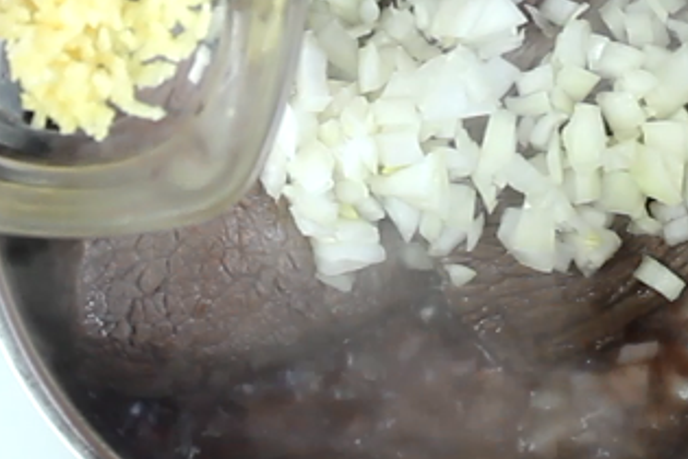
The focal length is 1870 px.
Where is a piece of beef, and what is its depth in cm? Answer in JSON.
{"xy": [210, 302], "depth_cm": 49.0}
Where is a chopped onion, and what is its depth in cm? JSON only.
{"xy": [461, 92], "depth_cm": 48.8}
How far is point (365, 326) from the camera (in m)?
0.499
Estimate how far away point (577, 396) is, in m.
0.487
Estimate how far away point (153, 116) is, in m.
0.420
